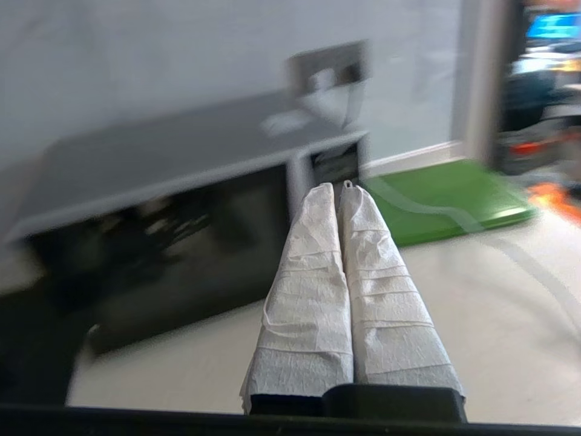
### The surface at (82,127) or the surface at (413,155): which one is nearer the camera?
The surface at (82,127).

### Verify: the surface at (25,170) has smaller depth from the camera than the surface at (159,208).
No.

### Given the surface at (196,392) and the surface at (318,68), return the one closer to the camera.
The surface at (196,392).

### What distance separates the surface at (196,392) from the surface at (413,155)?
Approximately 815 mm.

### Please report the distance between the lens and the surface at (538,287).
Approximately 649 mm.

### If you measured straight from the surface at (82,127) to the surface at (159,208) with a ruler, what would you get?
Approximately 411 mm.

